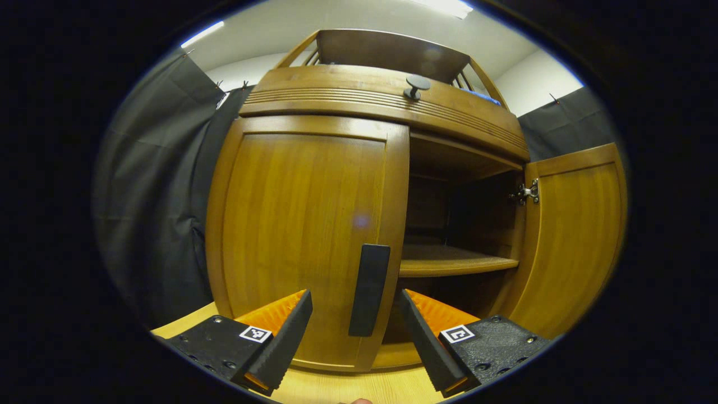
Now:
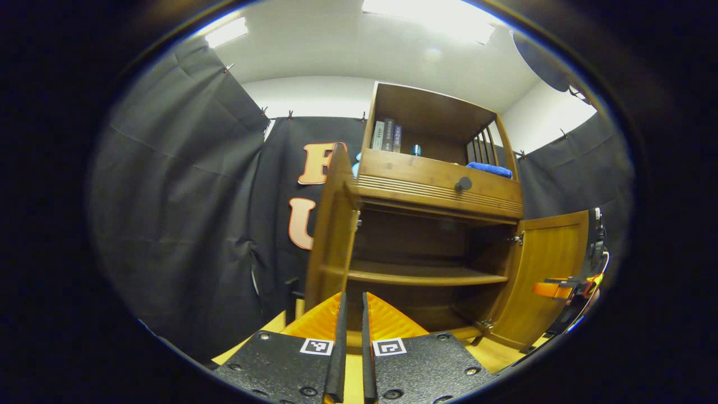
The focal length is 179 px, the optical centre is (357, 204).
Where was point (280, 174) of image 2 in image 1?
hidden
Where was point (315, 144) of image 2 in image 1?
hidden
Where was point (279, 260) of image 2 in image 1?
hidden
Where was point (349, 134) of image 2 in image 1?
hidden
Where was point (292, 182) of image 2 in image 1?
hidden
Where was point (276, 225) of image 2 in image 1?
hidden
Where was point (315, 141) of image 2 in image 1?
hidden
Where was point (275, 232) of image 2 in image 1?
hidden
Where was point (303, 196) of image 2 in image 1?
hidden
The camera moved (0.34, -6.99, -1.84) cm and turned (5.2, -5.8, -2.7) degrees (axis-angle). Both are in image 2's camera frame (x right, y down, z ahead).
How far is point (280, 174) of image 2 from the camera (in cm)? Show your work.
In image 1: hidden, so can't triangulate
Depth by eye ≈ 35.3 cm
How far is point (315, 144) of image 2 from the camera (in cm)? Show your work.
In image 1: hidden, so can't triangulate
Depth by eye ≈ 35.2 cm
